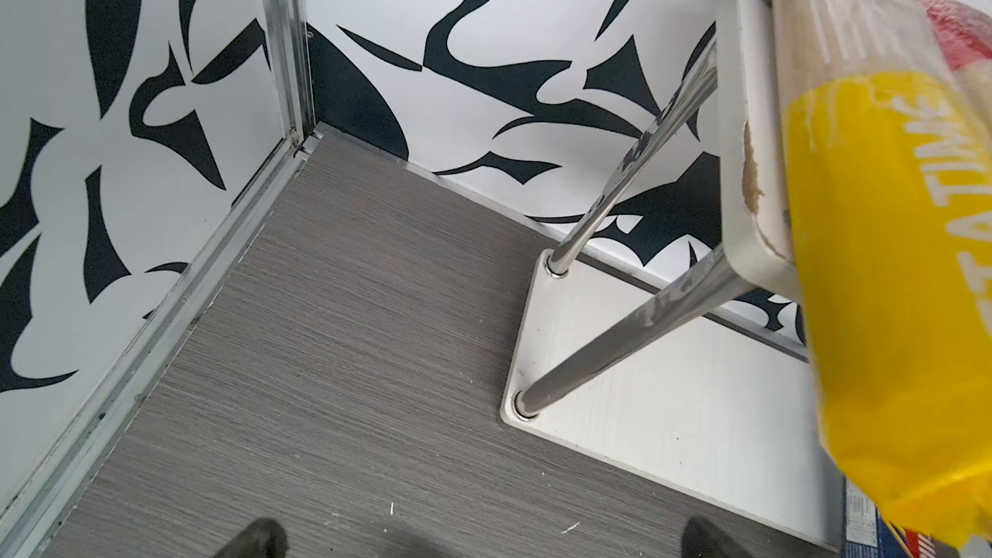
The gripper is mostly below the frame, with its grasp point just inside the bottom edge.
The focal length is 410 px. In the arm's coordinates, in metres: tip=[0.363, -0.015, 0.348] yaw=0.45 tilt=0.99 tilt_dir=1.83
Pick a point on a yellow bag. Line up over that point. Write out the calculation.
Yellow bag: at (903, 278)
Going straight down, the gripper lands at: (374, 549)
Gap right in the image: about 0.110 m
Gap up in the image: about 0.059 m
Image right, in the arm's axes = (cos(yaw), sin(yaw)) = (cos(0.45), sin(0.45)) = (0.900, 0.435)
Image up, in the arm's axes = (-sin(yaw), cos(yaw)) = (-0.435, 0.900)
Move = gap right * image right + gap up * image up = 0.110 * (0.900, 0.435) + 0.059 * (-0.435, 0.900) = (0.073, 0.101) m
Target = tip + move = (0.363, -0.015) + (0.073, 0.101) = (0.436, 0.086) m
Length of the move = sqrt(0.073^2 + 0.101^2) = 0.125 m
Lined up before moving (within 0.02 m)? 0.125 >= 0.02, so no
